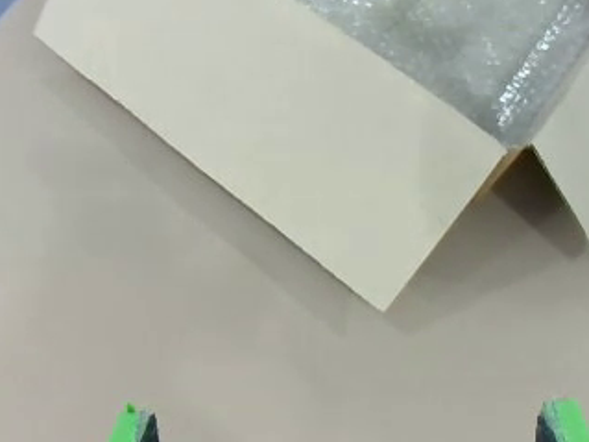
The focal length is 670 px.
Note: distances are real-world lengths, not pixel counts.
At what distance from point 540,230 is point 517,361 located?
9.6 cm

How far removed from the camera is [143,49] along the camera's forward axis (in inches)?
17.58

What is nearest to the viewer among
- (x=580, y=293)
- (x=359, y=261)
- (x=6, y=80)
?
(x=359, y=261)

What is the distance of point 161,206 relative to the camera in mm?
472

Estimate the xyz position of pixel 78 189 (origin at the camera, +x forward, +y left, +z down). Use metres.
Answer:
(0.477, 0.159, -0.024)

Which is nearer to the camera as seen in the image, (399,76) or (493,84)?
(399,76)

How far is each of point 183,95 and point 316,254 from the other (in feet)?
0.46

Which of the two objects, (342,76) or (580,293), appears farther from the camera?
(580,293)

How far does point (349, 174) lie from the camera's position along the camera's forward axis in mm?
406

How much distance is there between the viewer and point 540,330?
0.44 m

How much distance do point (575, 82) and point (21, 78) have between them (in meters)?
0.41

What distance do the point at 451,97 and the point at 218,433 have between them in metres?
0.29

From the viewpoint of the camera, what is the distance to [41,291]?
0.46 m

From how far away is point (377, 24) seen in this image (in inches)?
19.12

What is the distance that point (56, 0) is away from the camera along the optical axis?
470 millimetres

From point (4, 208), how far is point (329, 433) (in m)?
0.29

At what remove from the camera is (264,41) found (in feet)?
1.34

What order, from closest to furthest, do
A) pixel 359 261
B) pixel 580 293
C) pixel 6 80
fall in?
pixel 359 261
pixel 580 293
pixel 6 80

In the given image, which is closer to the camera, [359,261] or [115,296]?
[359,261]

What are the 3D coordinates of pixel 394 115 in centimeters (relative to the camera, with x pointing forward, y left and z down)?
(38.6, -5.8, -6.2)

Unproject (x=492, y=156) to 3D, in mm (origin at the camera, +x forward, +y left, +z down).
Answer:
(369, -112, -37)

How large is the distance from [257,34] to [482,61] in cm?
17.7

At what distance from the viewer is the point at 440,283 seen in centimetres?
45.2
